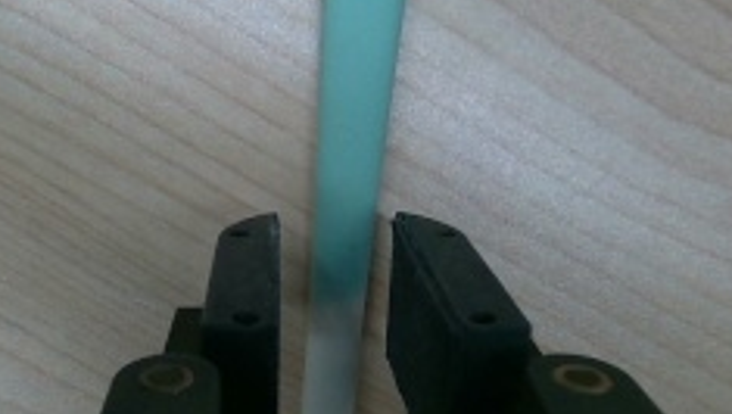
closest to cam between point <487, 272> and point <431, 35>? point <487, 272>
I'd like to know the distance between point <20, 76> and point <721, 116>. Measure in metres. 0.120m
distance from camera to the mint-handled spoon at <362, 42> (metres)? 0.112m
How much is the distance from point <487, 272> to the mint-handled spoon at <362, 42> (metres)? 0.047m
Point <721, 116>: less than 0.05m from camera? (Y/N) N
